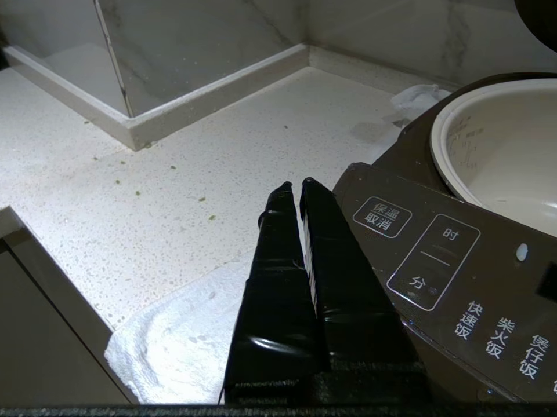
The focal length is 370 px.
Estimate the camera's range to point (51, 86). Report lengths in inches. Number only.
27.1
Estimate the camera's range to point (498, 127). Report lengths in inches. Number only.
13.5
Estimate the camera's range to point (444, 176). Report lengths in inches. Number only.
9.6
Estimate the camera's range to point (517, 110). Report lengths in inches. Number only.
13.3
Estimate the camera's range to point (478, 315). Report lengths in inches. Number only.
5.3
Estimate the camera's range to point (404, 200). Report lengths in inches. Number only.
7.0
